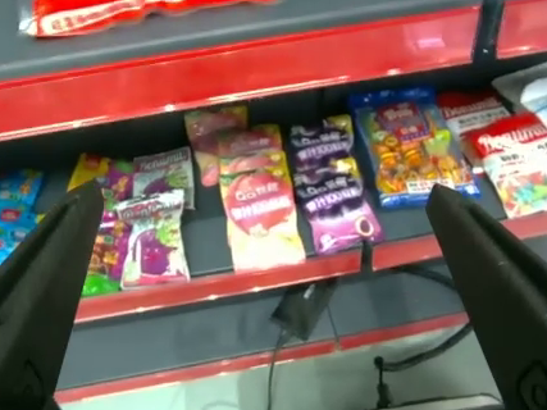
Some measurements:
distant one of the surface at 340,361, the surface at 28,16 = surface at 340,361
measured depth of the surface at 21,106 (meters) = 0.29
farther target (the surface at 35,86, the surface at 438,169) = surface at 438,169
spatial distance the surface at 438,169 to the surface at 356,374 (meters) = 0.56
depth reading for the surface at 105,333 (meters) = 0.94
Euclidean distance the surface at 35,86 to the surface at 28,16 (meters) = 0.06
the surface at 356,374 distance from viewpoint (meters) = 1.01
